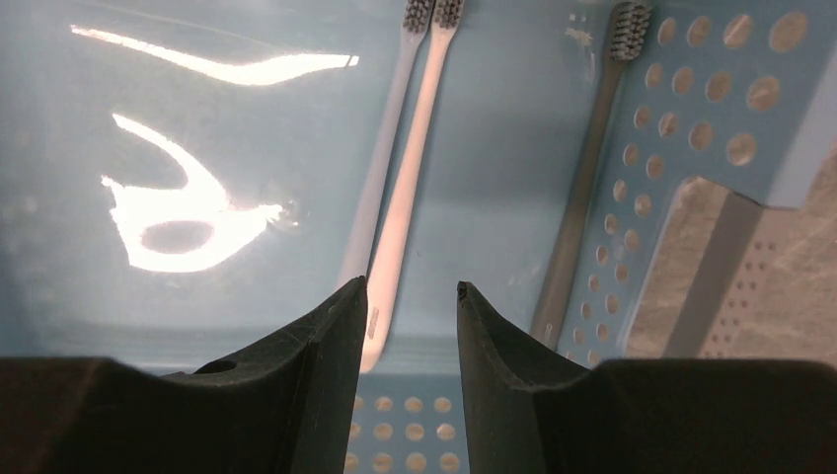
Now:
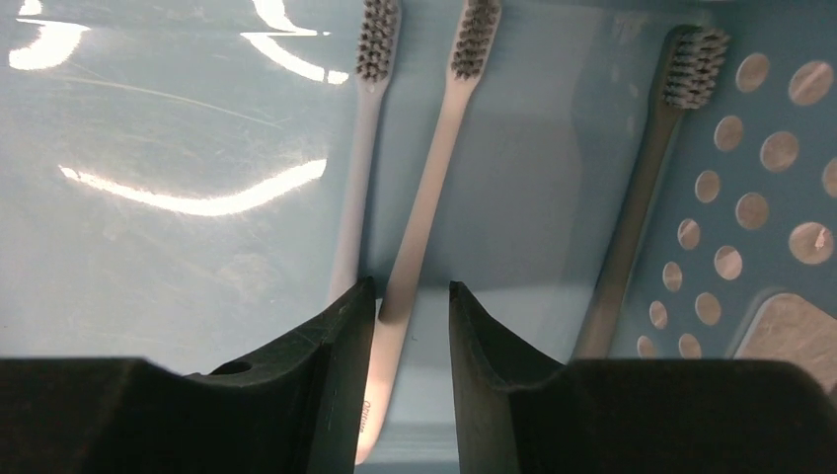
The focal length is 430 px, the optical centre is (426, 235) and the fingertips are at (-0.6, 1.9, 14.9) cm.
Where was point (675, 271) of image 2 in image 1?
[621, 185]
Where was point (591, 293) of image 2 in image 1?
[561, 218]
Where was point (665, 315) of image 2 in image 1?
[615, 221]
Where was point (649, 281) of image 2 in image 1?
[605, 199]
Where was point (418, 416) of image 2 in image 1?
[422, 328]
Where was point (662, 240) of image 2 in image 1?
[613, 167]
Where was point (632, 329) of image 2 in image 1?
[592, 244]
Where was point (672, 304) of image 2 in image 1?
[619, 211]
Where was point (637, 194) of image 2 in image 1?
[594, 131]
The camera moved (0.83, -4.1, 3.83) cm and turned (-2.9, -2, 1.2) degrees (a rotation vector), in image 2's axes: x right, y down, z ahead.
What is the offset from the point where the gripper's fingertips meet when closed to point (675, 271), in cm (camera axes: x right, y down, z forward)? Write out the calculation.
Same point in image 1: (621, 185)
Lens distortion: small
With the camera's turn undone = (621, 185) rotated by (2.9, 2, -1.2) degrees = (640, 157)
Parallax in y = 157 - 271 = -114 px
Pixels from centre = 157 - 235 = -78 px
Depth = (focal length * move down - pixels from centre * move ahead) / parallax = (430 * (-4.1) - (-78) * 3.83) / (-114) = (-1763 - (-298.74)) / (-114) = -1464.26 / (-114) = 12.8 cm
Right of the camera = (x - centre x) * depth / focal length = (675 - 426) * 12.8 / 430 = 7.4 cm
Down from the camera = (y - centre y) * depth / focal length = (271 - 235) * 12.8 / 430 = 1.1 cm
Offset = (right, down, depth) - fingertips = (7.4, 1.1, 12.8) - (-0.6, 1.9, 14.9) = (8.0, -0.8, -2.1) cm
Would the fingertips close on that exact spot? no
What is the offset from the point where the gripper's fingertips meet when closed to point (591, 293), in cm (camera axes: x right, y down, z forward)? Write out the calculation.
Same point in image 1: (561, 218)
Lens distortion: small
With the camera's turn undone = (561, 218) rotated by (2.9, 2, -1.2) degrees = (578, 193)
Parallax in y = 193 - 293 = -100 px
Pixels from centre = 193 - 235 = -42 px
Depth = (focal length * move down - pixels from centre * move ahead) / parallax = (430 * (-4.1) - (-42) * 3.83) / (-100) = (-1763 - (-160.86)) / (-100) = -1602.14 / (-100) = 16.0 cm
Right of the camera = (x - centre x) * depth / focal length = (591 - 426) * 16.0 / 430 = 6.1 cm
Down from the camera = (y - centre y) * depth / focal length = (293 - 235) * 16.0 / 430 = 2.2 cm
Offset = (right, down, depth) - fingertips = (6.1, 2.2, 16.0) - (-0.6, 1.9, 14.9) = (6.7, 0.3, 1.1) cm
Would the fingertips close on that exact spot? no
